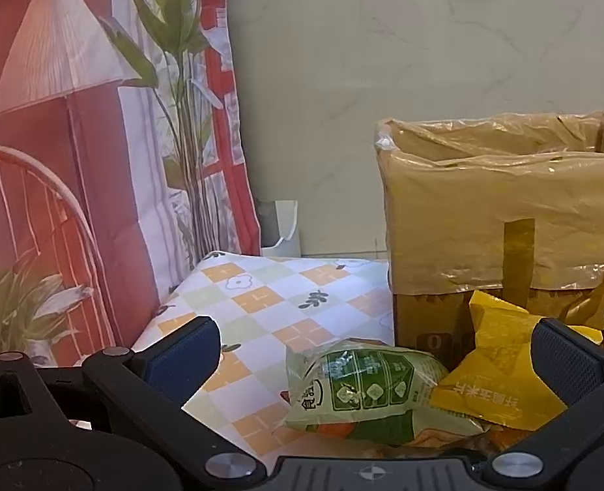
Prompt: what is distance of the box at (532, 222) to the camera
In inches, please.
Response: Approximately 15.3 in.

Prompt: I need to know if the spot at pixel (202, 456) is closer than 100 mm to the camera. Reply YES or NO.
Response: YES.

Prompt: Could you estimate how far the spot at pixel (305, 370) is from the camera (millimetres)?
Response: It's 387 mm away.

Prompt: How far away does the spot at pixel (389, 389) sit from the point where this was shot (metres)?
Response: It's 0.339 m away.

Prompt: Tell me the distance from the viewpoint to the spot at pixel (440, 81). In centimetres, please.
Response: Depth: 150.5 cm.

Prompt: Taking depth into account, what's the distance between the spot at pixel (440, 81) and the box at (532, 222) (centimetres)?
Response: I'd say 125.9 cm.

